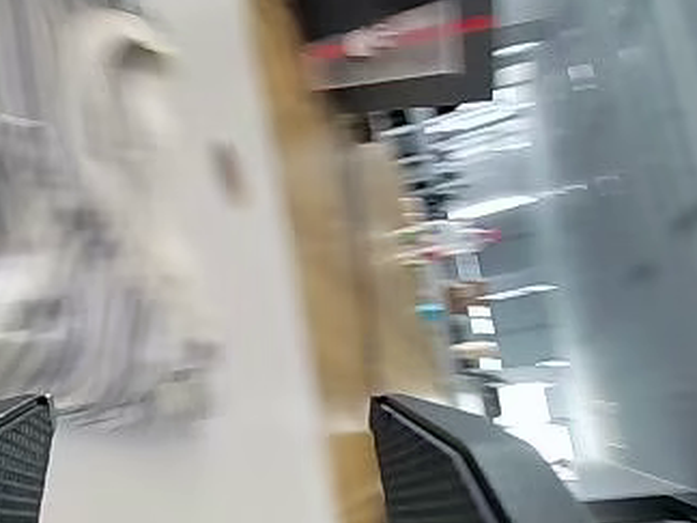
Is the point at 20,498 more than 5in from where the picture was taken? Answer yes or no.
no
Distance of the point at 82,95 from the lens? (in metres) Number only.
0.270
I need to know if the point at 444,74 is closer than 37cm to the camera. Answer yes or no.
no
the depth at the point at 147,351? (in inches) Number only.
10.3
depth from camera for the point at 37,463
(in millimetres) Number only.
89
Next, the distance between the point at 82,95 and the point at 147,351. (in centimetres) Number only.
10.9
